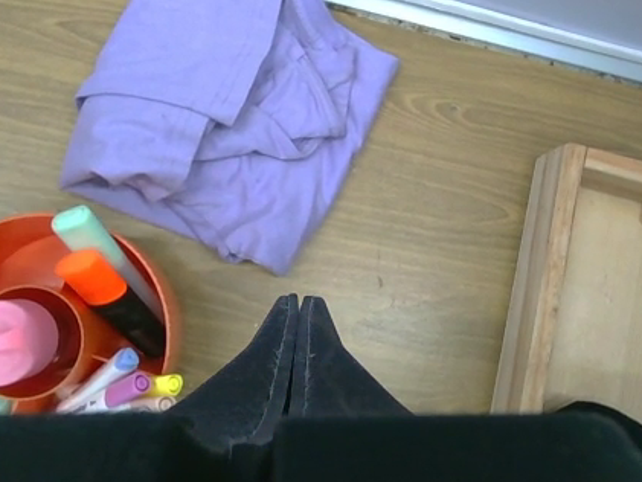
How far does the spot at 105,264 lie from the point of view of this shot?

33.8 centimetres

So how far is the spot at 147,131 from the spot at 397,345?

24.3 centimetres

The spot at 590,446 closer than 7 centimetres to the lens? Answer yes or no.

yes

